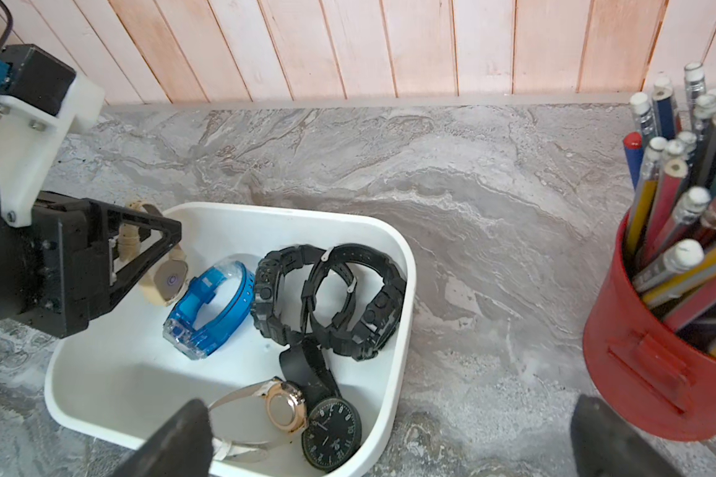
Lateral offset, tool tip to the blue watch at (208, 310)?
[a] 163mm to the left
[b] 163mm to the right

[a]

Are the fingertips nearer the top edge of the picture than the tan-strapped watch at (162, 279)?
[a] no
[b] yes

[a]

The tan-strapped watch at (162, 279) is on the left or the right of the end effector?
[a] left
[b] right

[a]

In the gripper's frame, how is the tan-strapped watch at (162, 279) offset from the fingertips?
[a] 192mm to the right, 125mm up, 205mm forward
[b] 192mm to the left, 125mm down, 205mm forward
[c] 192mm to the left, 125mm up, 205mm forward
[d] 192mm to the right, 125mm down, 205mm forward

[b]

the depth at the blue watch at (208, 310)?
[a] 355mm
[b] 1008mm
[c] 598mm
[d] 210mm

[a]

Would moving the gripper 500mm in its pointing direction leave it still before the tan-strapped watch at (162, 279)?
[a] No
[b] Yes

[a]

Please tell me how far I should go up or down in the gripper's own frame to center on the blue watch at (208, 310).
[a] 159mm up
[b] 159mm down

[b]

